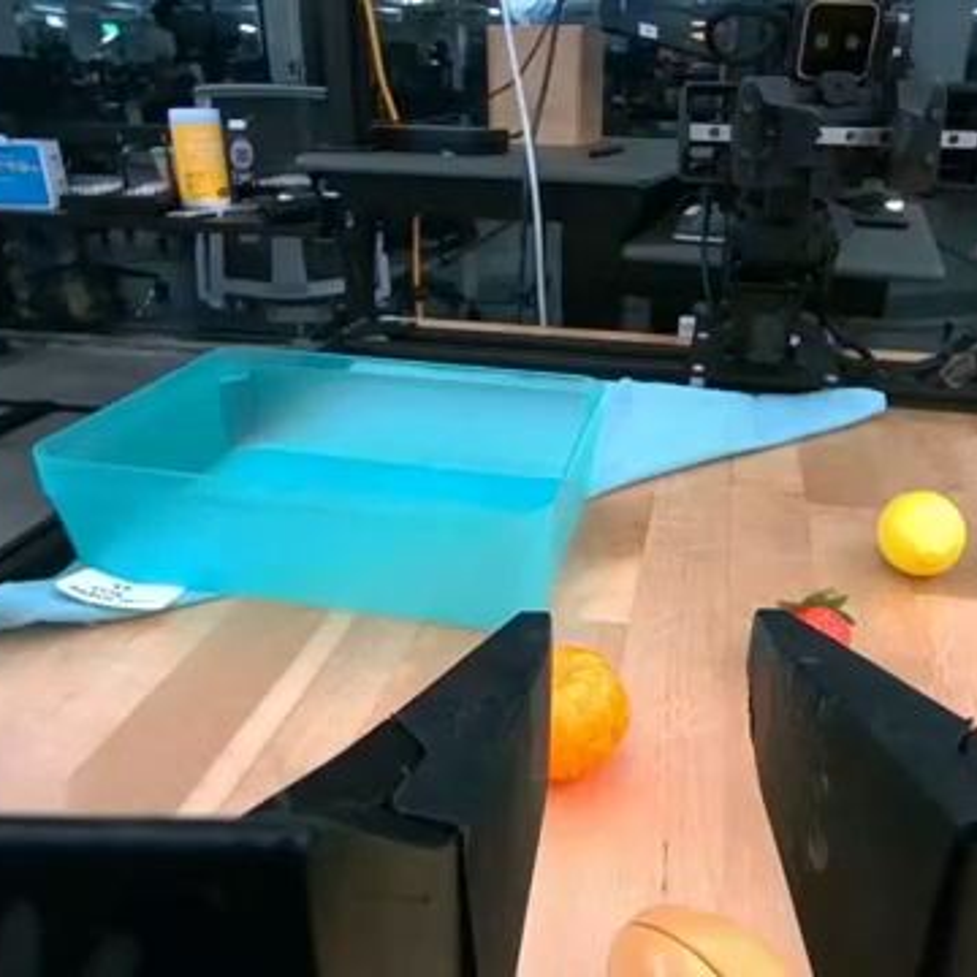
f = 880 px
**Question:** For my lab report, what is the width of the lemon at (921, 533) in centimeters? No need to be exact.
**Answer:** Around 4 centimetres.

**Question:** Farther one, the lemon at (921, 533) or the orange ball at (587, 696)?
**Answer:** The lemon.

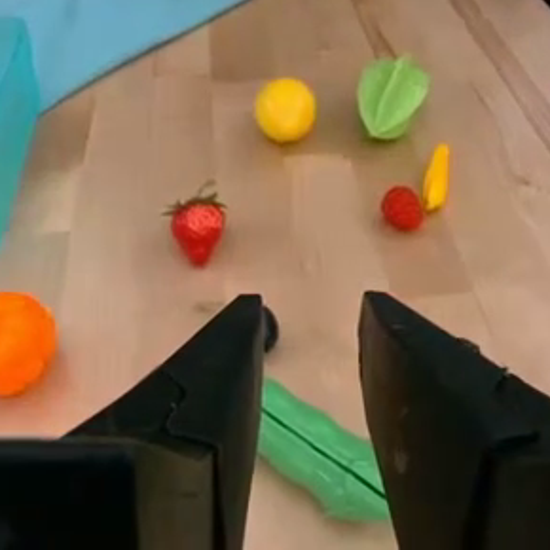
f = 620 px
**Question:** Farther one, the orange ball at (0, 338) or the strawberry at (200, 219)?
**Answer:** The strawberry.

